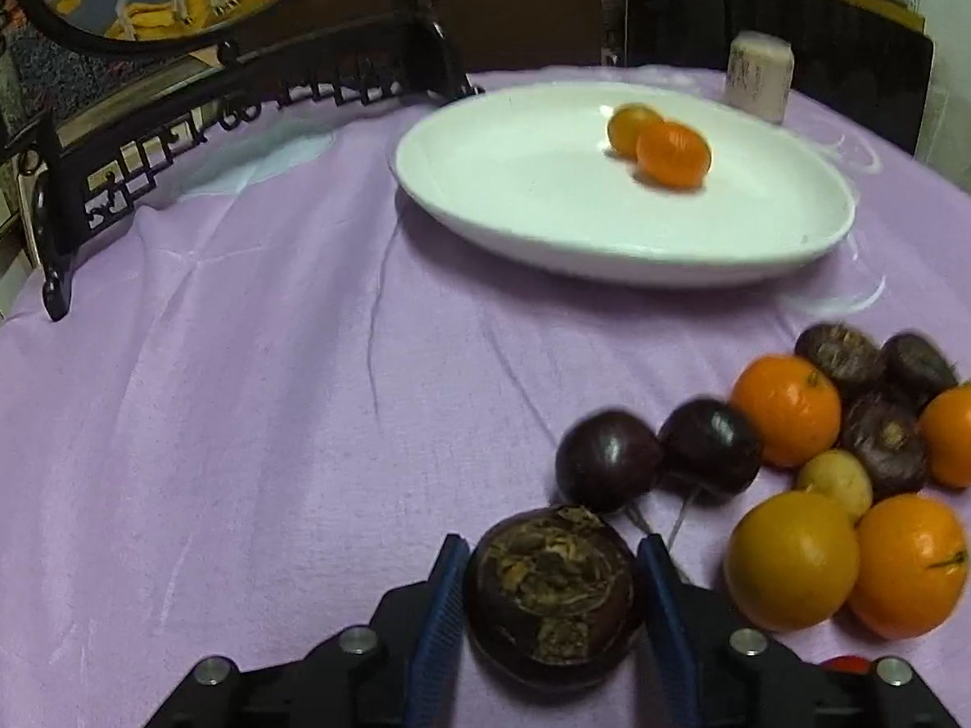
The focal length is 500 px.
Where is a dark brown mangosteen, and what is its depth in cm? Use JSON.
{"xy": [551, 606], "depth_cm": 10.0}
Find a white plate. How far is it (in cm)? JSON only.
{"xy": [535, 209], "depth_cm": 24.9}
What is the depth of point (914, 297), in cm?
22.3
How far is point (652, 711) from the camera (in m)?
0.11
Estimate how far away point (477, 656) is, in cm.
11.6
